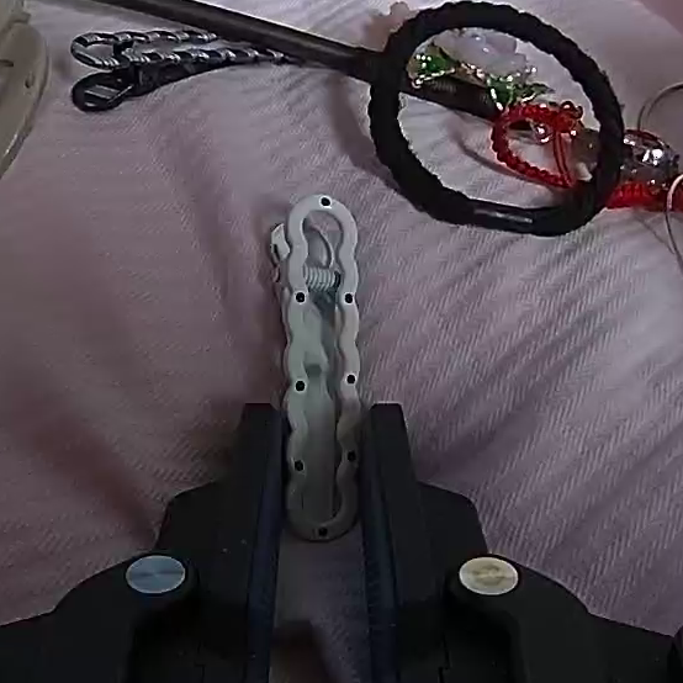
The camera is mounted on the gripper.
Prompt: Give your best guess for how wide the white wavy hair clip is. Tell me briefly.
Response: Close to 12 millimeters.

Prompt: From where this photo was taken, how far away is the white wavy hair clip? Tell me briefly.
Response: 121 millimeters, roughly.

